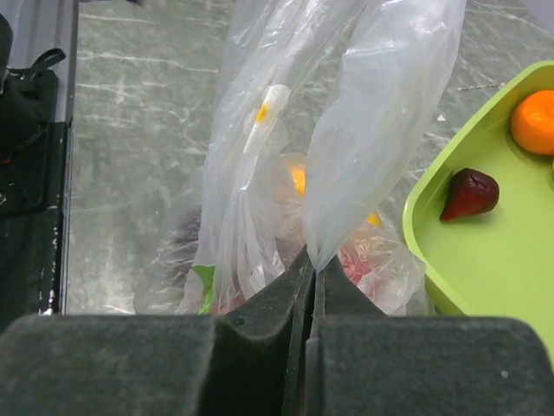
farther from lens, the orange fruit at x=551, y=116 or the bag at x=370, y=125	the orange fruit
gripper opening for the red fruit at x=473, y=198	48 mm
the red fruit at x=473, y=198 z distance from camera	376 mm
